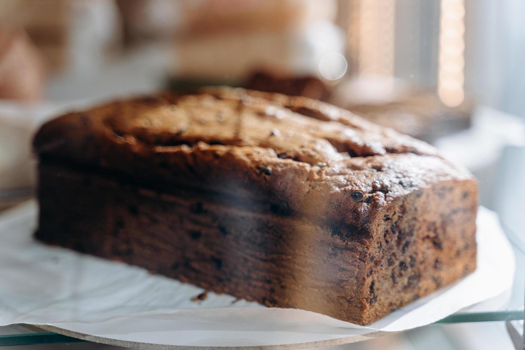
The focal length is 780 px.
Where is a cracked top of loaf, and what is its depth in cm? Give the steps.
Position in the image: (251, 150)
Edge pixels: (43, 128), (469, 175)
Size in pixels = √((469 − 43)² + (175 − 128)²) = 429 px
Actual size ≈ 23.5 cm
Depth = focal length × actual size / size in pixels = 780 × 23.5 / 429 = 42.7 cm
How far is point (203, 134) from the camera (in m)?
0.435
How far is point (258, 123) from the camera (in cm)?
44.1
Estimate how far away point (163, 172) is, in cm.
43.4
